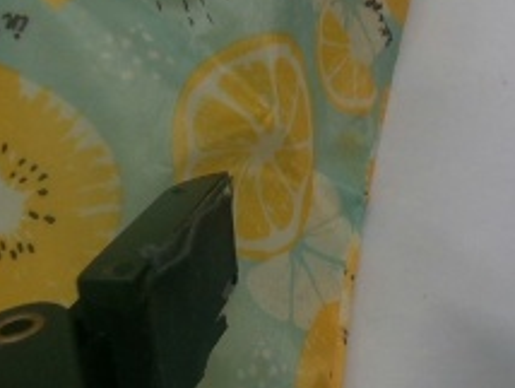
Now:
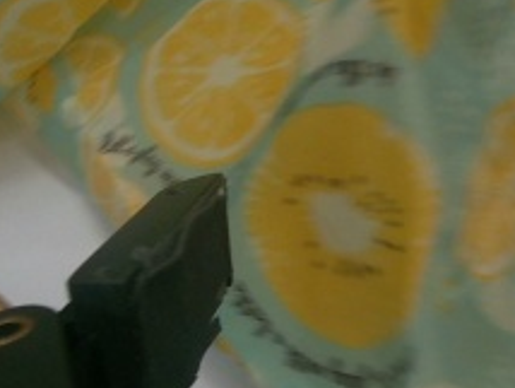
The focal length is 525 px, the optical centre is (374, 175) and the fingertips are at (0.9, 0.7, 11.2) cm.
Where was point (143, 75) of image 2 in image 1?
out of view
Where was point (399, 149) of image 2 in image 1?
[43, 107]
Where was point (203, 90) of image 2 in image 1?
out of view
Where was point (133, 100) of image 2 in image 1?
out of view
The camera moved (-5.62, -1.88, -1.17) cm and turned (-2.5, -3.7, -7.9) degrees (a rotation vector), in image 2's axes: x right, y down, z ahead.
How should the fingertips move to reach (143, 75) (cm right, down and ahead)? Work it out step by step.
In image 1: out of view, so can't triangulate
Depth by eye ≈ 15.8 cm
Right of the camera = (x − centre x) × depth / focal length = (143 − 374) × 15.8 / 525 = -7.0 cm
Down from the camera = (y − centre y) × depth / focal length = (75 − 175) × 15.8 / 525 = -3.0 cm
From the fingertips = (right, down, depth) − fingertips = (-7.0, -3.0, 15.8) − (0.9, 0.7, 11.2) = (-7.9, -3.7, 4.6) cm
Is that point where the fingertips would close? no
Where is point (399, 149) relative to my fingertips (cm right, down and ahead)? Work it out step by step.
In image 1: (43, 107)
Lens distortion: small
Without the rotation = (43, 107) rotated by (2.5, 3.7, 7.9) degrees = (99, 45)
Disparity in x = 99 − 399 = -300 px
Pixels from centre = 99 − 374 = -275 px
Depth = (focal length × move right − pixels from centre × move ahead) / disparity = (525 × (-5.62) − (-275) × (-1.17)) / (-300) = (-2950.5 − 321.75) / (-300) = -3272.25 / (-300) = 10.9 cm
Right of the camera = (x − centre x) × depth / focal length = (399 − 374) × 10.9 / 525 = 0.5 cm
Down from the camera = (y − centre y) × depth / focal length = (149 − 175) × 10.9 / 525 = -0.5 cm
From the fingertips = (right, down, depth) − fingertips = (0.5, -0.5, 10.9) − (0.9, 0.7, 11.2) = (-0.4, -1.2, -0.3) cm
Is that point where the fingertips would close? maybe
